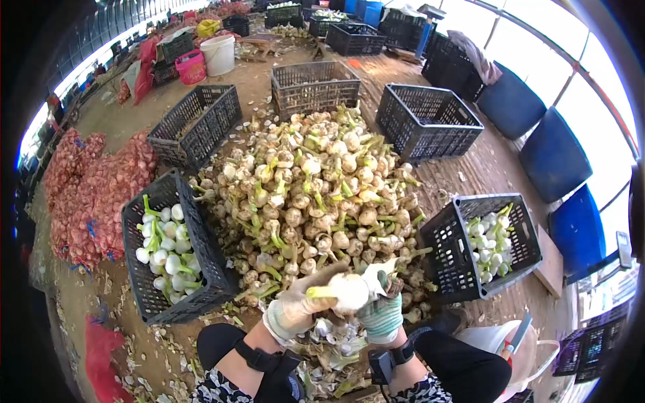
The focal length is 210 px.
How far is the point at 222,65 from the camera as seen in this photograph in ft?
4.039

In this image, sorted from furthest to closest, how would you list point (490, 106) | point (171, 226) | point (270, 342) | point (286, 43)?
1. point (286, 43)
2. point (490, 106)
3. point (171, 226)
4. point (270, 342)

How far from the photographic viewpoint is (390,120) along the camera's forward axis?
32.88 inches

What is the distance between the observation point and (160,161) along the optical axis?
2.595ft

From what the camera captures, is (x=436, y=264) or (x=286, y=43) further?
(x=286, y=43)

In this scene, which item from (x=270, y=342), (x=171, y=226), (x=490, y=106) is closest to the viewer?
(x=270, y=342)

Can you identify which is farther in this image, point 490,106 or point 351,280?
point 490,106

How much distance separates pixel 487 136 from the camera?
1142 mm

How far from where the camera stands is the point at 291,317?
252 millimetres

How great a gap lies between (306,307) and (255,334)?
0.309 feet

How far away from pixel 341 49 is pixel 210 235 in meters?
1.637

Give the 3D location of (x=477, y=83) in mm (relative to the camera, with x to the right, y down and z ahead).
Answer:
(1349, -1174, 1279)

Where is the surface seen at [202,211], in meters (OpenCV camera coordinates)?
(-0.508, 0.002, 0.705)

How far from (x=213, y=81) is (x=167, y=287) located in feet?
5.044

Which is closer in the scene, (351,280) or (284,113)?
(351,280)

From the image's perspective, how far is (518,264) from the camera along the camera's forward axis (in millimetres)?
574

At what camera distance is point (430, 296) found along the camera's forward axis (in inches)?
25.33

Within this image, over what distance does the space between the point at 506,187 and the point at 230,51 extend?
2266 mm

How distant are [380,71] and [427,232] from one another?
1289 mm

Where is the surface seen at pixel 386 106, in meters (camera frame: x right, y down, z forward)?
(0.247, -0.467, 0.818)

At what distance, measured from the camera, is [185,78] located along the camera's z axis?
41.89 inches

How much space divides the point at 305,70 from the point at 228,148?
65.0 centimetres

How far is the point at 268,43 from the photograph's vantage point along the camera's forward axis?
1.396m
